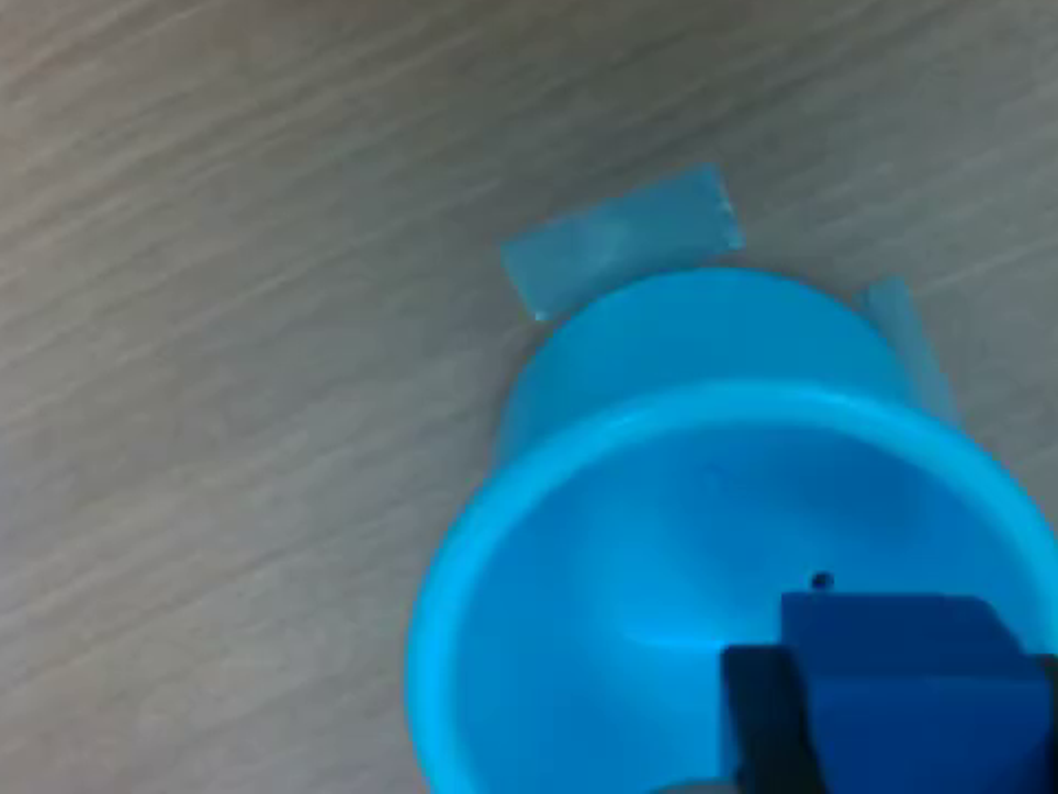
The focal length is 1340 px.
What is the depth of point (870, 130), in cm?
24.6
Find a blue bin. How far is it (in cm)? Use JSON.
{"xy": [718, 441], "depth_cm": 26.3}
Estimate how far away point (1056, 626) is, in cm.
19.3
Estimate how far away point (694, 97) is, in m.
0.24
